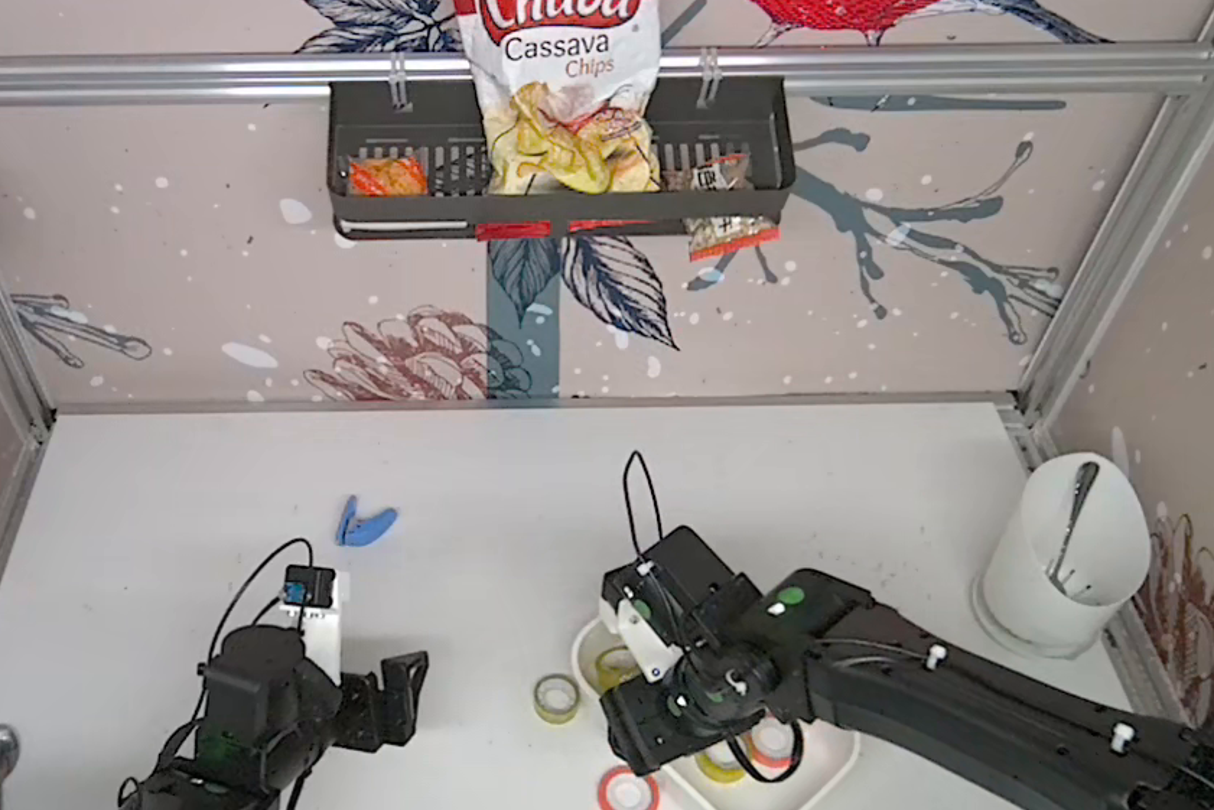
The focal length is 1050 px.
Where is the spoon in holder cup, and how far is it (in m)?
(1083, 485), 0.964 m
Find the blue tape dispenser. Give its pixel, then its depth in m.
(357, 529), 1.092 m
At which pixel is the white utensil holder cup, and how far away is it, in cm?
(1068, 559), 97.6 cm
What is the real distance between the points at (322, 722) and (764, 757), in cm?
40.9
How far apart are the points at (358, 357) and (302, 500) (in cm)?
19.6
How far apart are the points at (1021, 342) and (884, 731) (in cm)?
83.8
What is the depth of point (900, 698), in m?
0.55
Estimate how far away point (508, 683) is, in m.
0.98
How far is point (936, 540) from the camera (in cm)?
111.4
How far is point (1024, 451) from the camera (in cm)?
120.8
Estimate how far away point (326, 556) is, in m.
1.09
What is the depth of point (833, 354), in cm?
123.2
